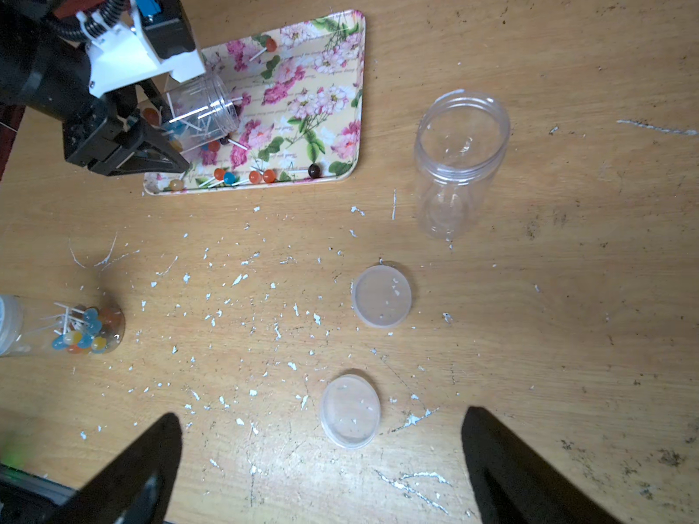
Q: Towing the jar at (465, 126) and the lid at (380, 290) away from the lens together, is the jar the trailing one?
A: yes
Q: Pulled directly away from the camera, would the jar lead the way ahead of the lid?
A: no
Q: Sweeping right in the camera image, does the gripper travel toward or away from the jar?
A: toward
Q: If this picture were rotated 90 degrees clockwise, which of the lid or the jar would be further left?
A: the lid
